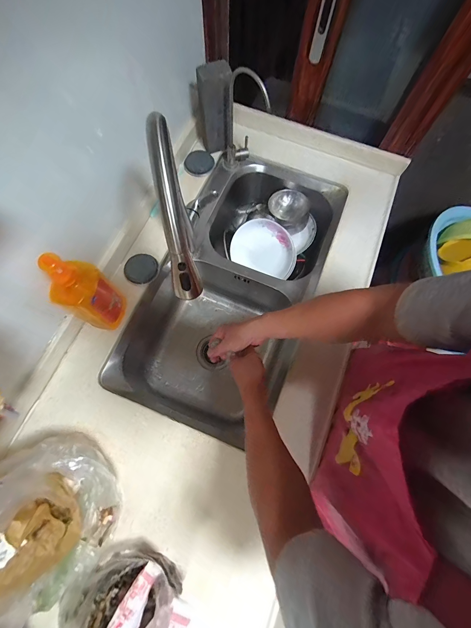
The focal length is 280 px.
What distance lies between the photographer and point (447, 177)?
831 millimetres

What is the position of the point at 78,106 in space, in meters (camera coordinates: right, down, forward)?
(-0.548, -0.722, 0.978)

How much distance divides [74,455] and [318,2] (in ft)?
3.562

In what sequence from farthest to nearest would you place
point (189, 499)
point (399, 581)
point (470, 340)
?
point (189, 499) → point (470, 340) → point (399, 581)

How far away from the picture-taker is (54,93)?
95.2 centimetres

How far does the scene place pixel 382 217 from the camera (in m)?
0.740

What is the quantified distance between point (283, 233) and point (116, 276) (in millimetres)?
469

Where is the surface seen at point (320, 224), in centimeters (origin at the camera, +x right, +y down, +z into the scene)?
(26.7, -28.2, 88.6)

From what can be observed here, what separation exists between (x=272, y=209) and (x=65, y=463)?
0.831m

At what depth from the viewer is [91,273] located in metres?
0.537

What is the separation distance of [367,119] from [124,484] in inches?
46.42

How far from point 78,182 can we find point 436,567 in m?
1.374

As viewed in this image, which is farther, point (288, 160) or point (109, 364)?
point (288, 160)

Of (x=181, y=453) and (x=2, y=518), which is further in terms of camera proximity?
(x=181, y=453)

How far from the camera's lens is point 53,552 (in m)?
0.477

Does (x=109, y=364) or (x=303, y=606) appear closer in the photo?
(x=303, y=606)

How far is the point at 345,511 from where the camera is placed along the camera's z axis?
336mm

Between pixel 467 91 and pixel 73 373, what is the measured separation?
106.8cm

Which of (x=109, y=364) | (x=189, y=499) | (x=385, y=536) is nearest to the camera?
(x=385, y=536)

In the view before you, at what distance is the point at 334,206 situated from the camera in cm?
84.9

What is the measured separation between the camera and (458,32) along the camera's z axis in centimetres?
53.1

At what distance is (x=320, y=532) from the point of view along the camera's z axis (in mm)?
326

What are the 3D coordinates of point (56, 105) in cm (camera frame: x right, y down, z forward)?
(-61.7, -72.0, 96.8)
